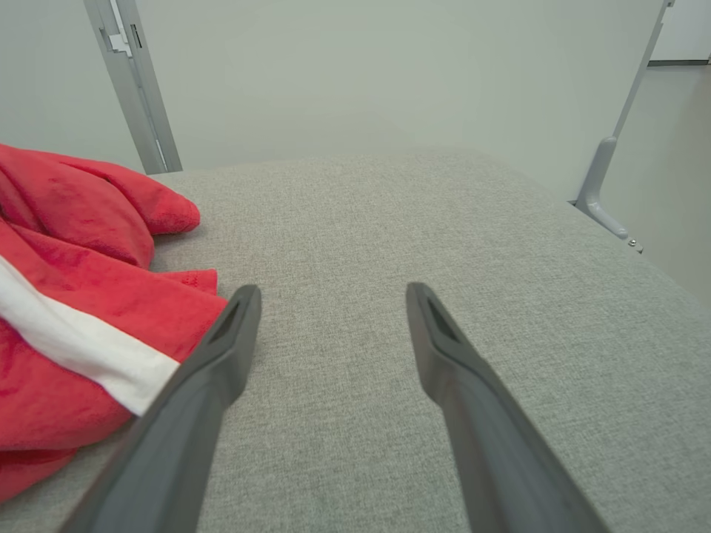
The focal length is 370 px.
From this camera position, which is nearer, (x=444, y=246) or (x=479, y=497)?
(x=479, y=497)

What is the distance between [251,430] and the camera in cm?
17.4

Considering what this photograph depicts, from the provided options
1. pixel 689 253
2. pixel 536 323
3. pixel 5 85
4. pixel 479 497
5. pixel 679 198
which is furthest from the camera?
pixel 679 198

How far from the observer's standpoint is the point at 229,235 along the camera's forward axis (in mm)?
295

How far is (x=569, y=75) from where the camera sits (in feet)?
2.451

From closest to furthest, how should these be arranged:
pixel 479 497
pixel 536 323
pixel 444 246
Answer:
1. pixel 479 497
2. pixel 536 323
3. pixel 444 246

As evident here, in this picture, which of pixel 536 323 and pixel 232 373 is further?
pixel 536 323

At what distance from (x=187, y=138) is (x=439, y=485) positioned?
2.370 ft

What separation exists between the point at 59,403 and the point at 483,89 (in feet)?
2.661

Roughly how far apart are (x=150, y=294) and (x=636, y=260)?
1.101ft

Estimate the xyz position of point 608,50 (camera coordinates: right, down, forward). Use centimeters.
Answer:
(48.6, -41.5, 72.9)

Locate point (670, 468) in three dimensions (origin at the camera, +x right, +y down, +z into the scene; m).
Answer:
(0.143, 0.091, 0.173)

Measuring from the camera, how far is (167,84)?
2.032 feet

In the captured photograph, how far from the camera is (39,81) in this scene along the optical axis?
0.560m

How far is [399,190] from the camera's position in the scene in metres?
0.368

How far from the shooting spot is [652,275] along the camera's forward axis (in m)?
0.279

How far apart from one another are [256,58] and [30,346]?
2.060ft

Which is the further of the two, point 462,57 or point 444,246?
point 462,57

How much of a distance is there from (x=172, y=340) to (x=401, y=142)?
69.5 centimetres

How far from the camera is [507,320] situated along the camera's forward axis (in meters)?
0.234

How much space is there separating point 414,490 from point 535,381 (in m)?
0.089

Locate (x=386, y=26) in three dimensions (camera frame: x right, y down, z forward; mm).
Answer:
(54, -419, 639)

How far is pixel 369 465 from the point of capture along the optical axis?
16.7 centimetres
